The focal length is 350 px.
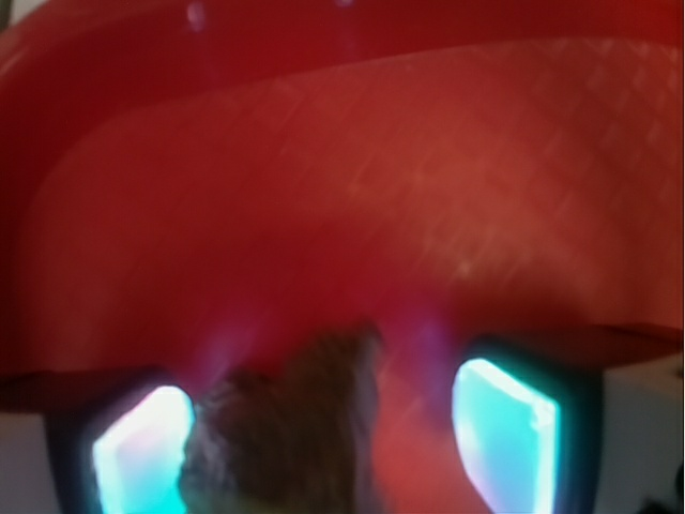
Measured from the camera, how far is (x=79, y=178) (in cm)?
6.7

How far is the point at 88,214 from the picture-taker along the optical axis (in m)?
0.068

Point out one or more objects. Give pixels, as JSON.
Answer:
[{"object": "rock", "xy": [288, 429]}]

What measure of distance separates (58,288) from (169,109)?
0.042 meters

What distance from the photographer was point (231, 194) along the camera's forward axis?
2.84 inches

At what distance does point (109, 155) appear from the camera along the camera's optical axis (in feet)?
0.223

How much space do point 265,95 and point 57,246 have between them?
0.052 meters

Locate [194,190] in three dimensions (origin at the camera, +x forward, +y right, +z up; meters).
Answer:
(0.072, -0.027, 0.015)

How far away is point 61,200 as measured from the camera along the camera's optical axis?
0.067 m

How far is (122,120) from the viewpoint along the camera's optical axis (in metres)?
0.067

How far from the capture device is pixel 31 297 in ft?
0.219

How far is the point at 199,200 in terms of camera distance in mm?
72

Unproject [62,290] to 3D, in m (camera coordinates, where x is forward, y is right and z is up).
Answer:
(0.068, -0.053, -0.006)
